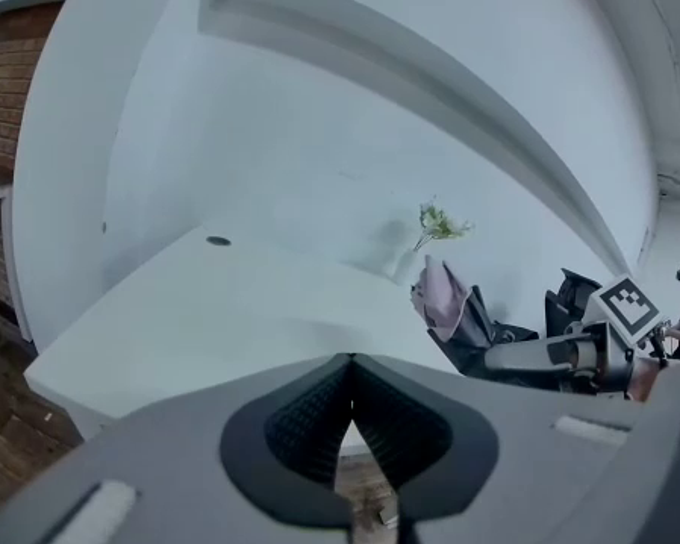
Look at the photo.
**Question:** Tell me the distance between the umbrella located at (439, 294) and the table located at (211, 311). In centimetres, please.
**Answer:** 32.0 centimetres.

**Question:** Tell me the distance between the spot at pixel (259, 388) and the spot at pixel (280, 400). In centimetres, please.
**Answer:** 1.3 centimetres.

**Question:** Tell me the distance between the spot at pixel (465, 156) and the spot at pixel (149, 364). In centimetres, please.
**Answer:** 100.6 centimetres.

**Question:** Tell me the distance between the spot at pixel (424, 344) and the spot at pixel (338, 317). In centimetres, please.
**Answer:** 18.8 centimetres.

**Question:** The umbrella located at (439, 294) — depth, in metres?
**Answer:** 0.248 metres.

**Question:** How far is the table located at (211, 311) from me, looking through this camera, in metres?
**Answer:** 0.326 metres.

